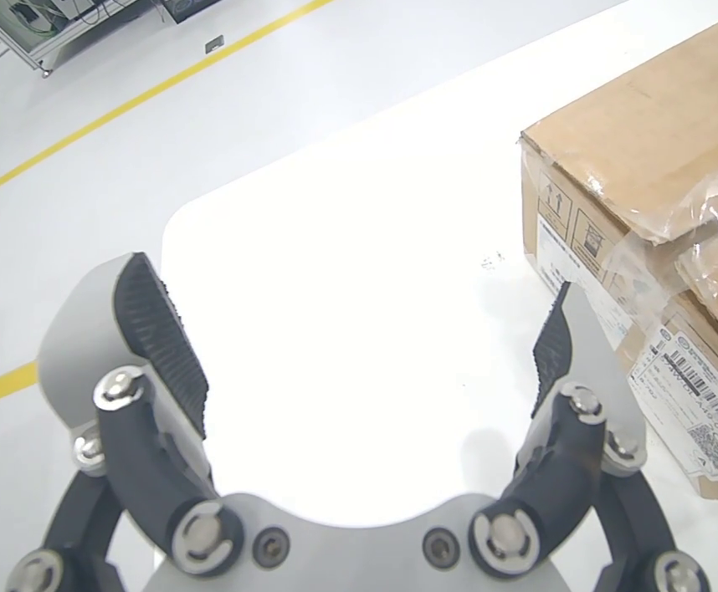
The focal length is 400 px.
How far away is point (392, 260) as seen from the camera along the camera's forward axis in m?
0.440

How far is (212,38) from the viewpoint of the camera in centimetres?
211.2

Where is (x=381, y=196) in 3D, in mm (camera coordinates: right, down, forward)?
(27, -120, 479)

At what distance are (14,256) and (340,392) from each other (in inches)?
87.24

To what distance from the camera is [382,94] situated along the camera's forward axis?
1.464m

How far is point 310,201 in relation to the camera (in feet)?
1.693

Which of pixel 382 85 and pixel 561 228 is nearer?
pixel 561 228

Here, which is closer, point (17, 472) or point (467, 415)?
point (467, 415)

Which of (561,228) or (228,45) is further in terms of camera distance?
(228,45)

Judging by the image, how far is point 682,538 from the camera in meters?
0.275

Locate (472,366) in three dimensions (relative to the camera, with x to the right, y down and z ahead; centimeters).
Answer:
(10.4, 6.4, 36.9)

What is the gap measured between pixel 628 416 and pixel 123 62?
3158 millimetres

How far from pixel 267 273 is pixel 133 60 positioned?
2.673 metres

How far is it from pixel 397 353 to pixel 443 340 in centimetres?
4.6

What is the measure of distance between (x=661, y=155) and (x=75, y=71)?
353.5 centimetres

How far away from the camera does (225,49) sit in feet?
6.581

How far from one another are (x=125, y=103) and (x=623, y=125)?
2599 millimetres

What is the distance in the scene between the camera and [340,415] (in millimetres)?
393

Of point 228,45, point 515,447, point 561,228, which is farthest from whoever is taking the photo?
point 228,45

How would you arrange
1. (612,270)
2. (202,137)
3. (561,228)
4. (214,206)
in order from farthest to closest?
(202,137), (214,206), (561,228), (612,270)

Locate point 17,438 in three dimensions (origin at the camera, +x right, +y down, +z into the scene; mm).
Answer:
(-1192, 500, 1360)

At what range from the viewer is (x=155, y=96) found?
2037 mm

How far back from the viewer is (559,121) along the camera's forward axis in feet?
0.807
